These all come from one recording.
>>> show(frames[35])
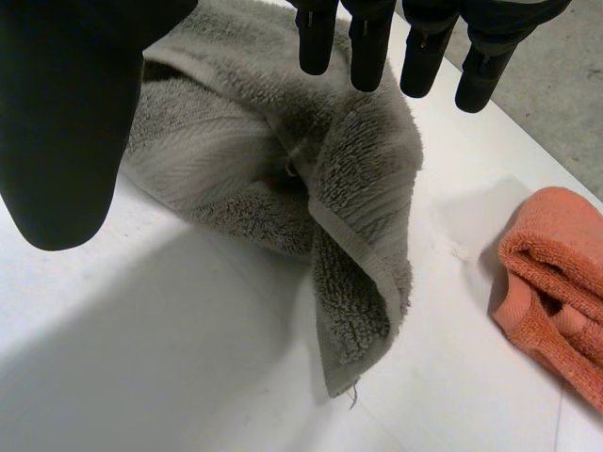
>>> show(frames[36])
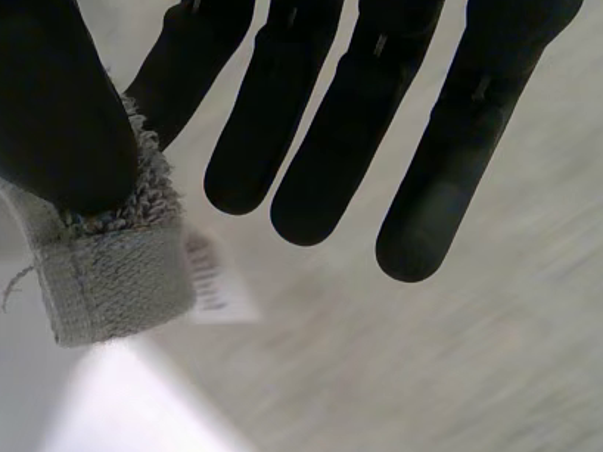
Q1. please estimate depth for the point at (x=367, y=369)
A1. 0.553 m

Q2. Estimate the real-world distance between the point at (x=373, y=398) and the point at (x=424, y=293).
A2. 0.111 m

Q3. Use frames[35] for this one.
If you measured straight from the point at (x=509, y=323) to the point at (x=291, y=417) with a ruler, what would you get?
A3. 0.175 m

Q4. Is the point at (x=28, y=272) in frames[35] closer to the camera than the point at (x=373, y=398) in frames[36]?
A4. yes

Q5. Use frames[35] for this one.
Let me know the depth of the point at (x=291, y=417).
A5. 0.167 m

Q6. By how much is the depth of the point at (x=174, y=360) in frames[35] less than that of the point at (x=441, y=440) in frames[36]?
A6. 0.393 m

